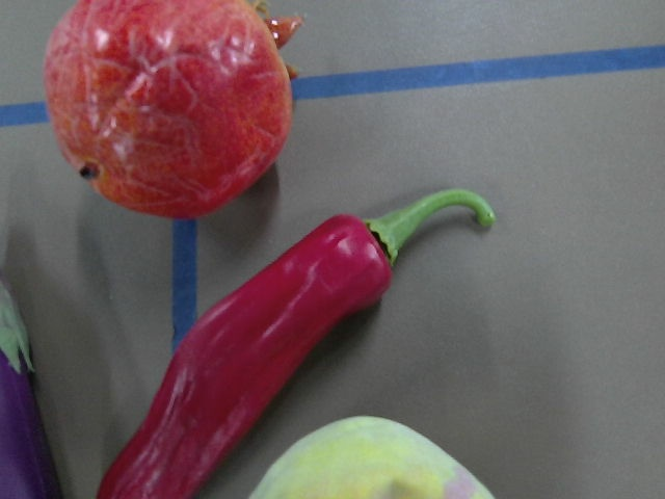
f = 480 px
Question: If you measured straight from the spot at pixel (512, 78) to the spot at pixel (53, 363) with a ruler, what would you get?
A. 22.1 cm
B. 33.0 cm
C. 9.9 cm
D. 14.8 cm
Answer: A

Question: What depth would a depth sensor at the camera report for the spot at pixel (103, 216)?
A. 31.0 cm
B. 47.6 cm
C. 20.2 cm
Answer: C

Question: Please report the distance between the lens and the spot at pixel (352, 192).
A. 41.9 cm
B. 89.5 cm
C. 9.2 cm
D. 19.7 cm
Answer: D

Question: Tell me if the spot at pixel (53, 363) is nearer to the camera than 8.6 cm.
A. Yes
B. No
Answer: B

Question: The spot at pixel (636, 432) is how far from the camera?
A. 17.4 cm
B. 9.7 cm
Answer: A

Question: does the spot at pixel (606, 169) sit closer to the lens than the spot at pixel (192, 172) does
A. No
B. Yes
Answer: A

